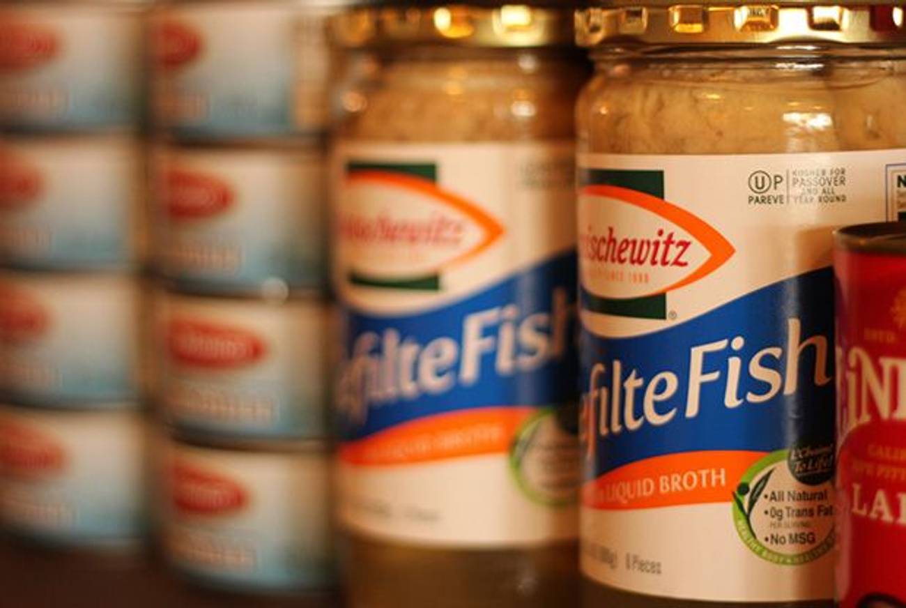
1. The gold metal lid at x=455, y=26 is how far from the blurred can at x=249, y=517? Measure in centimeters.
Best guess: 18.8 cm.
